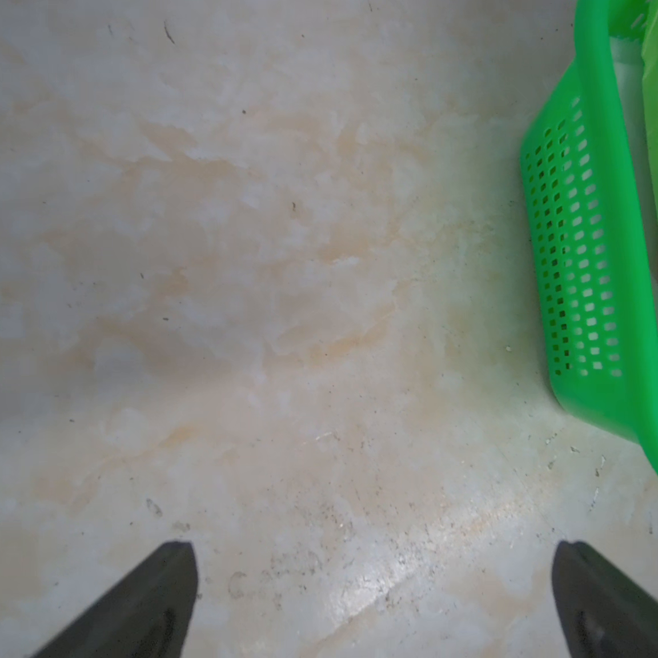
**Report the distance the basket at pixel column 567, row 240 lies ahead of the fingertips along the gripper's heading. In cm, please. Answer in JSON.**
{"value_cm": 14.7}

